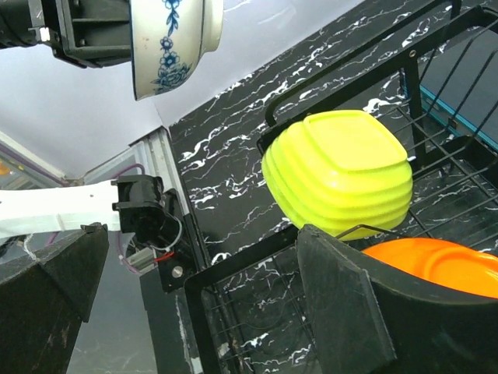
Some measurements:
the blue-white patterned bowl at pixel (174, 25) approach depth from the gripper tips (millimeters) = 127
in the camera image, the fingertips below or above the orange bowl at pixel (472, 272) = above
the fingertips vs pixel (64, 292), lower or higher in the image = higher
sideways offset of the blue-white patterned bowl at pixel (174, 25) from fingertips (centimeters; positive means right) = -1.7
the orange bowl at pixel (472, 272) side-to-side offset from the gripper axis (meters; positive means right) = 0.126
